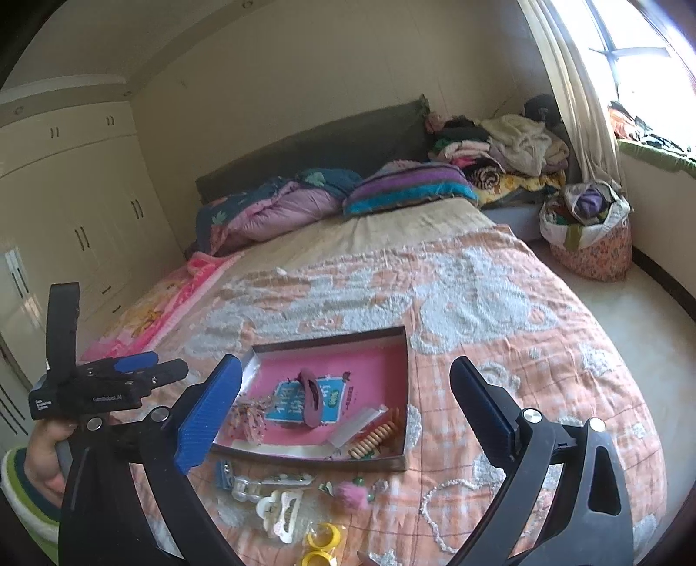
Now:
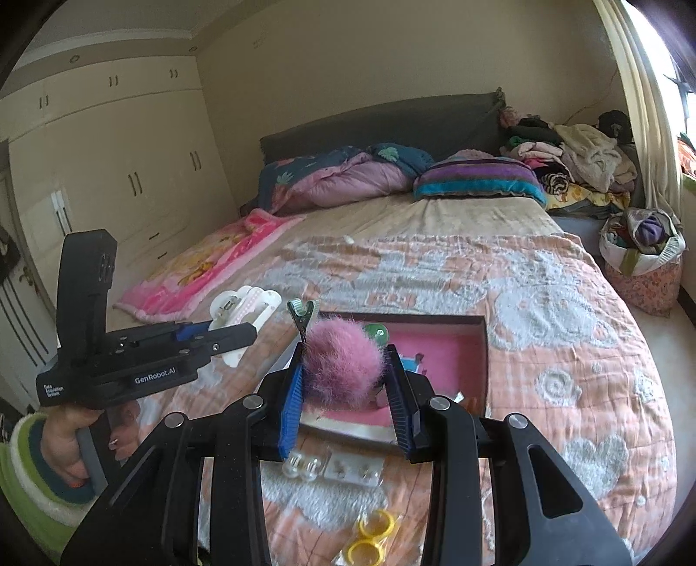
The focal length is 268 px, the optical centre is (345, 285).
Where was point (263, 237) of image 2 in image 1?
[204, 280]
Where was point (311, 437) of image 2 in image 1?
[254, 463]
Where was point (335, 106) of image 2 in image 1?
[264, 138]
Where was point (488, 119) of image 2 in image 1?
[413, 127]
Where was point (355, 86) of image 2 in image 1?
[282, 115]
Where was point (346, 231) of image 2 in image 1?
[279, 263]
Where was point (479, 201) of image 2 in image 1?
[407, 210]
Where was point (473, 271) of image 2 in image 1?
[399, 282]
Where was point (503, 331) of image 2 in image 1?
[429, 336]
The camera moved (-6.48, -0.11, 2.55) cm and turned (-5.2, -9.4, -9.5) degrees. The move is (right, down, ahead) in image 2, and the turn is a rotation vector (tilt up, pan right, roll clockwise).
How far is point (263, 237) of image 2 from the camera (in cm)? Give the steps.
Same point in image 1: (204, 280)
Lens distortion: too large to triangulate
Depth by eye ≈ 113.3 cm
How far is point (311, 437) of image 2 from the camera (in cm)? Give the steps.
Same point in image 1: (254, 463)
Lens distortion: too large to triangulate
Depth by eye ≈ 30.8 cm
